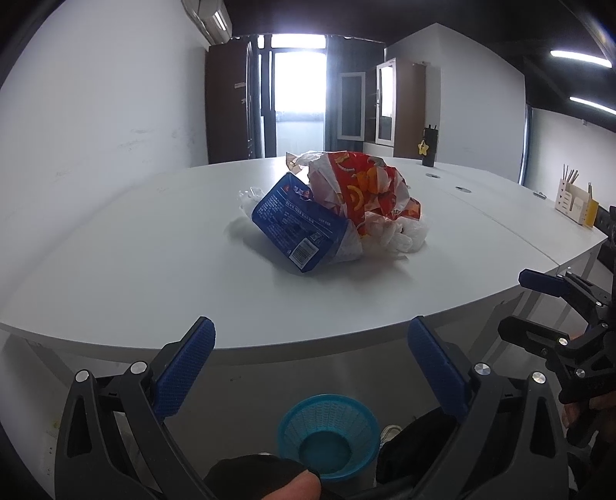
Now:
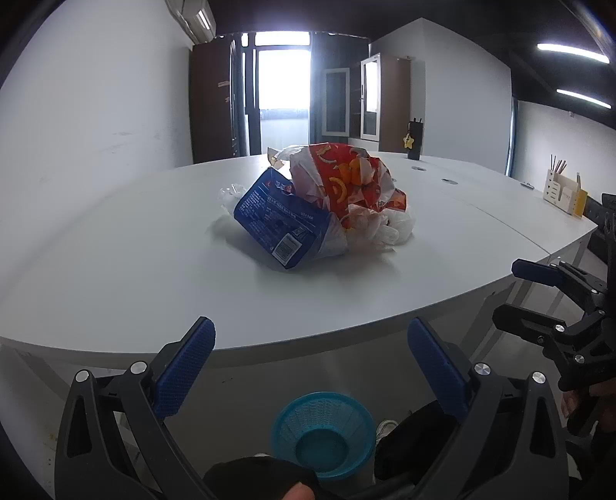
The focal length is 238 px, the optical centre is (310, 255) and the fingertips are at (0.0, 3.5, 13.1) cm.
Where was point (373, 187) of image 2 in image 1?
[389, 196]
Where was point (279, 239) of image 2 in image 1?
[296, 243]
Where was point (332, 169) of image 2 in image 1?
[350, 177]
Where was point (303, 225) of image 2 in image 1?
[320, 230]
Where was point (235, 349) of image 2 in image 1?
[239, 349]
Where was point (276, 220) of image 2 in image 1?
[294, 224]
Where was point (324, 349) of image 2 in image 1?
[331, 352]
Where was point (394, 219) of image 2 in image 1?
[408, 227]
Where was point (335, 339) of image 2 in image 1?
[342, 342]
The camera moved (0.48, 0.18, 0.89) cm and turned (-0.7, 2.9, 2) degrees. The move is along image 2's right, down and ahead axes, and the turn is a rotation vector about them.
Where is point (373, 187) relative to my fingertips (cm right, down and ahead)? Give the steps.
Match in image 1: (389, 196)
Lens distortion: small
Corrected for the turn = (389, 196) rotated by (0.7, -2.9, -2) degrees = (374, 191)
Parallax in y = 191 - 187 = 4 px, too small to triangulate
Estimated depth ~ 23.9 cm
Right of the camera ~ 6.6 cm
Down from the camera ~ -7.2 cm
Offset = (right, down, depth) - fingertips = (6.6, -7.2, 23.9) - (0.0, 3.5, 13.1) = (6.6, -10.7, 10.8) cm
If I closed now, would that point be between the fingertips? no
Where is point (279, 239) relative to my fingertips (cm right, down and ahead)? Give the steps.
Match in image 1: (296, 243)
Lens distortion: small
Corrected for the turn = (296, 243) rotated by (0.7, -2.9, -2) degrees = (283, 241)
Parallax in x = 283 - 279 = 4 px, too small to triangulate
Estimated depth ~ 27.4 cm
Right of the camera = (x - centre x) * depth / focal length = (279 - 310) * 27.4 / 238 = -3.6 cm
Down from the camera = (y - centre y) * depth / focal length = (239 - 255) * 27.4 / 238 = -1.8 cm
Offset = (right, down, depth) - fingertips = (-3.6, -1.8, 27.4) - (0.0, 3.5, 13.1) = (-3.6, -5.3, 14.3) cm
If I closed now, would that point be between the fingertips? no
